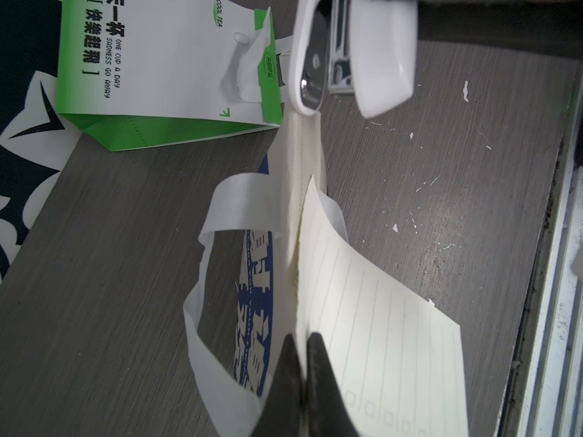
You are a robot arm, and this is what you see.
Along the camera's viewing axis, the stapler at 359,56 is 0.07 m out.
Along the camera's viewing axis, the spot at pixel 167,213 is 0.37 m out.
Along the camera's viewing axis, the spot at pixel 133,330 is 0.35 m out.
